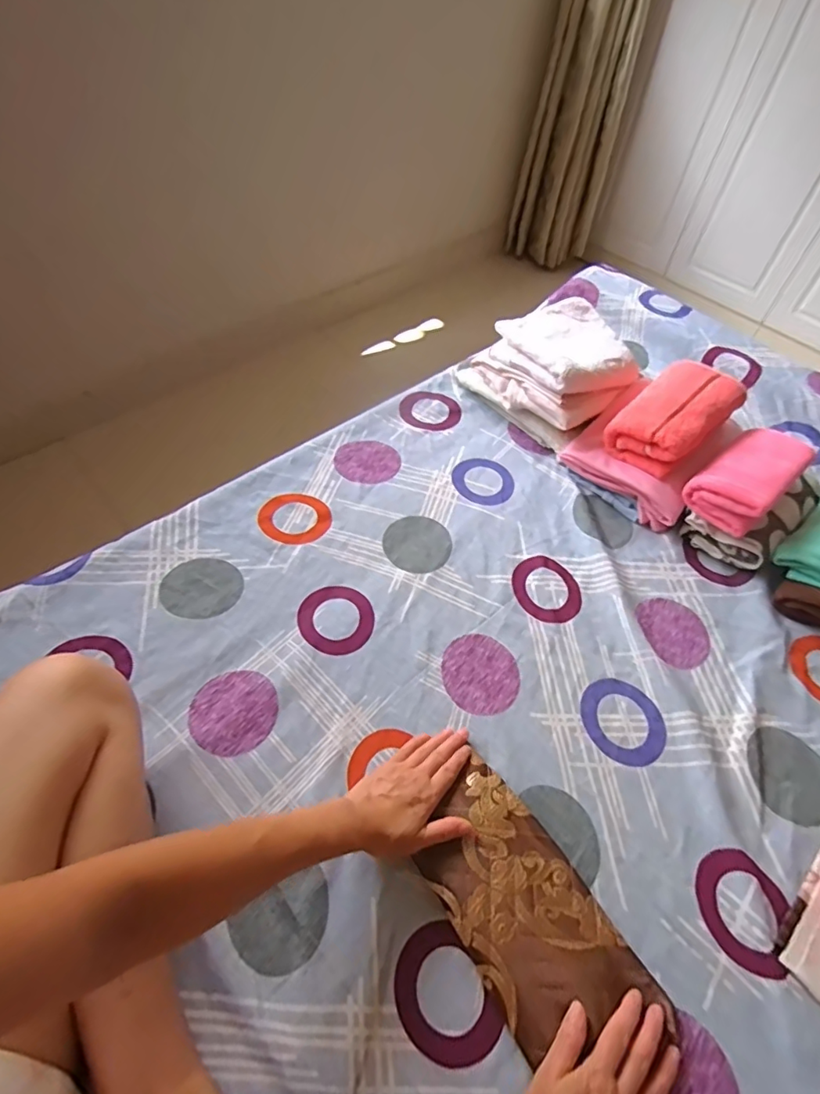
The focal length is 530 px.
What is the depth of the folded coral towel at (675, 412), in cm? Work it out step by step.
Edges: (625, 461), (719, 371)
Real size ≈ 18.5 cm
Apparent size = √((719 - 625)² + (461 - 371)²) = 130 px
Distance from the camera = focal length × real size / apparent size = 530 × 18.5 / 130 = 75.4 cm
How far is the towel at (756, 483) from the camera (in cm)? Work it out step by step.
Edges: (783, 433), (707, 522)
Real size ≈ 15.4 cm
Apparent size = √((783 - 707)² + (522 - 433)²) = 117 px
Distance from the camera = focal length × real size / apparent size = 530 × 15.4 / 117 = 69.8 cm
